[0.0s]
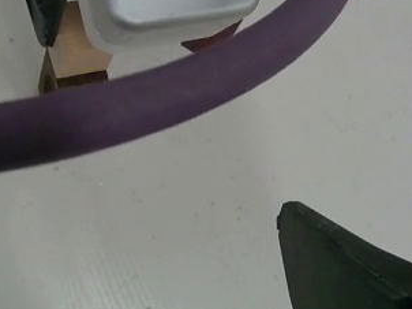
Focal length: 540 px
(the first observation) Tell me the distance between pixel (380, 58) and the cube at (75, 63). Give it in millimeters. about 285 mm
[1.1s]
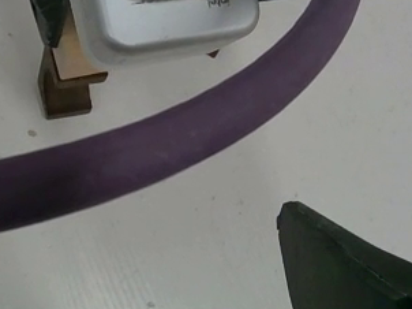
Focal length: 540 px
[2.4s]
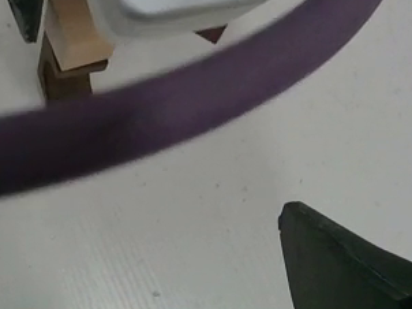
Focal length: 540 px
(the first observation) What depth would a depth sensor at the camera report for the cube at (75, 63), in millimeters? about 279 mm
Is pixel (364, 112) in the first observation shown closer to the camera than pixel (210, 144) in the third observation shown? no
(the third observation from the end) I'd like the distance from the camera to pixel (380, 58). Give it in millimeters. about 466 mm
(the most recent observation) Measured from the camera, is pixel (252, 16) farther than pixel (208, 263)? yes
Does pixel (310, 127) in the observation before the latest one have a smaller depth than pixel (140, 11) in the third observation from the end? no
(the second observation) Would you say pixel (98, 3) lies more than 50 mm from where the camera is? yes
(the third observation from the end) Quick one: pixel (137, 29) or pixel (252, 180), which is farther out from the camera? pixel (252, 180)
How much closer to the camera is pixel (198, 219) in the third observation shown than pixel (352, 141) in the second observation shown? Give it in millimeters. 73 mm
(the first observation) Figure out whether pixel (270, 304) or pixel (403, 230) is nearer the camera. pixel (270, 304)
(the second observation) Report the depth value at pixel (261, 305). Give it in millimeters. about 354 mm
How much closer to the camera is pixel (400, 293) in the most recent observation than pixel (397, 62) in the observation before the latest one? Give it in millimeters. 379 mm
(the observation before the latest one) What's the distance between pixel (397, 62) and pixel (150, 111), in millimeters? about 226 mm
